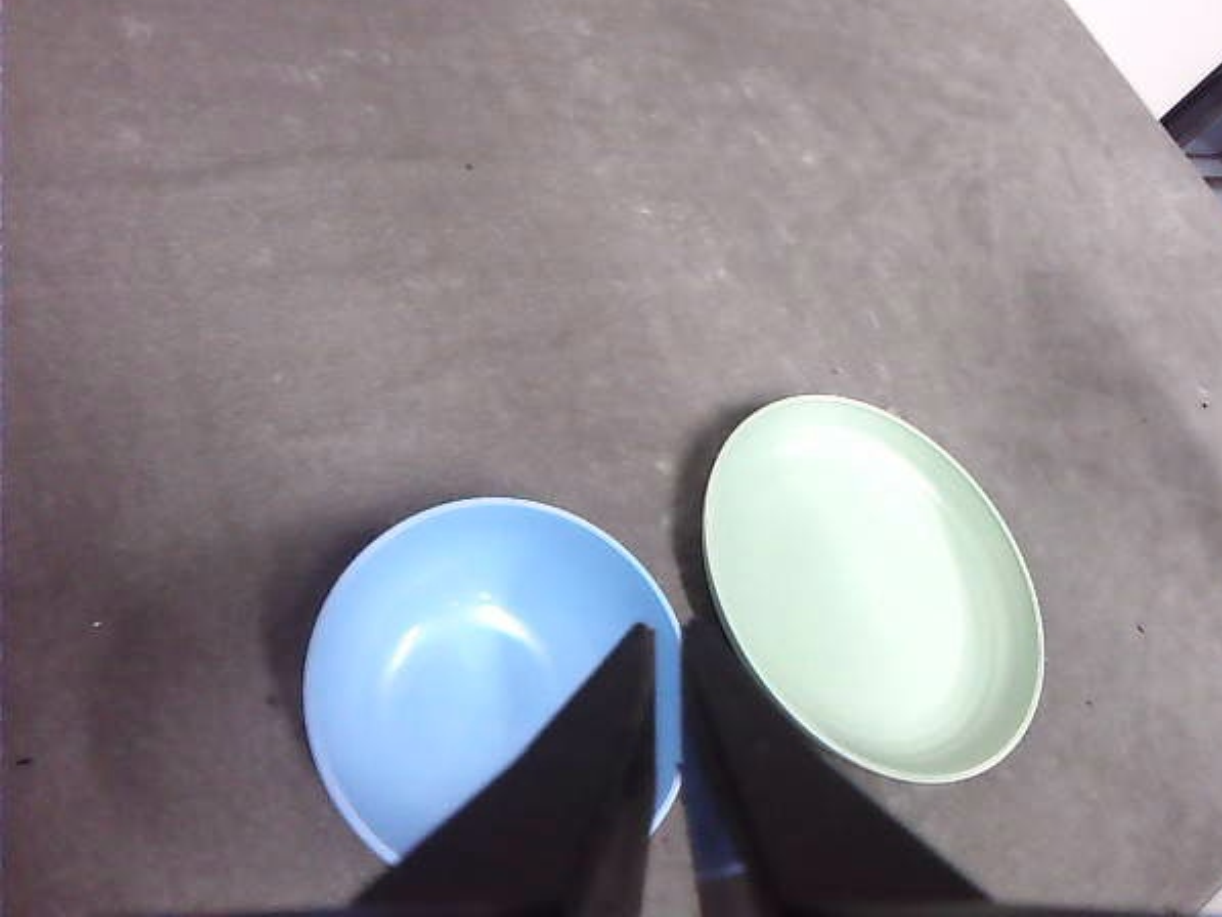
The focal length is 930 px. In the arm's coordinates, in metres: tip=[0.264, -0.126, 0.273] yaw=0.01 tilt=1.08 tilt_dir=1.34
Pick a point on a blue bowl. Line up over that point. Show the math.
Blue bowl: pixel (461, 651)
Going straight down, the gripper lands: below the picture
Gap right in the picture ≈ 0.014 m
Gap up in the picture ≈ 0.105 m
Picture right, in the arm's axes = (cos(yaw), sin(yaw)) = (cos(0.01), sin(0.01)) = (1.000, 0.010)
Picture up, in the arm's axes = (-sin(yaw), cos(yaw)) = (-0.010, 1.000)
Move = gap right × picture right + gap up × picture up = 0.014 × (1.000, 0.010) + 0.105 × (-0.010, 1.000) = (0.013, 0.105) m
Target = tip + move = (0.264, -0.126) + (0.013, 0.105) = (0.277, -0.021) m
Distance to move = √(0.013² + 0.105²) = 0.106 m
Lined up to begin with (within 0.02 m)? 0.106 ≥ 0.02, so no
